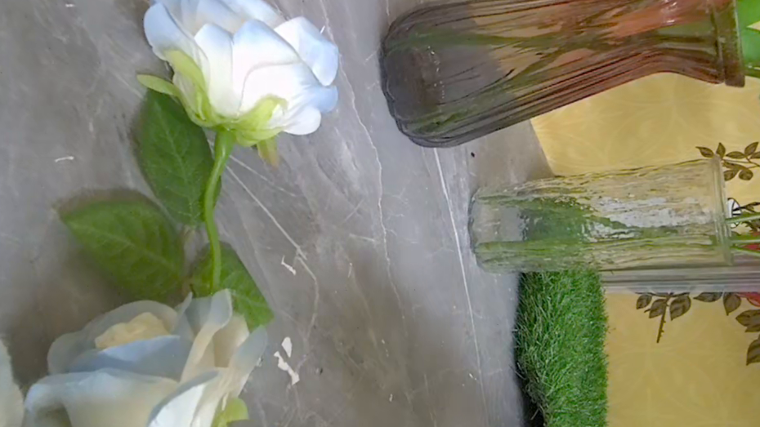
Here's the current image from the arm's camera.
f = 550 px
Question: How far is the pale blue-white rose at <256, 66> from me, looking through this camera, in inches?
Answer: Roughly 8.8 in

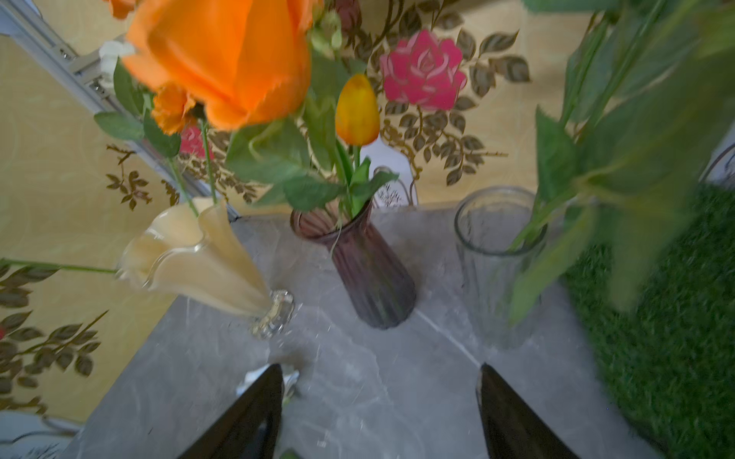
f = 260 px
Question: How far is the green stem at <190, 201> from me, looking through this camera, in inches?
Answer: Roughly 14.7 in

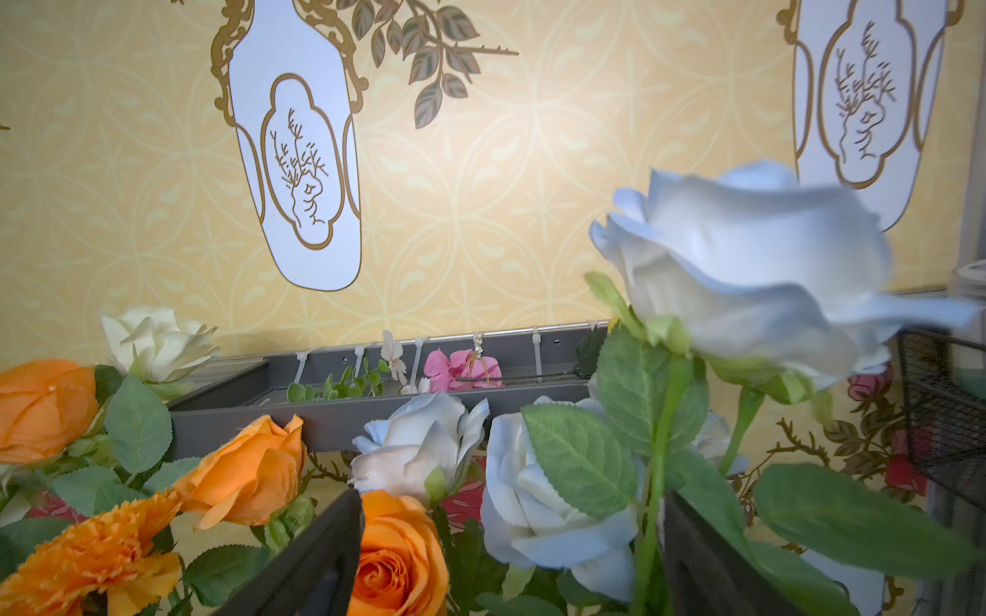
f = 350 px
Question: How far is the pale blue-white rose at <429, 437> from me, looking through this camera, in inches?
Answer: Roughly 6.9 in

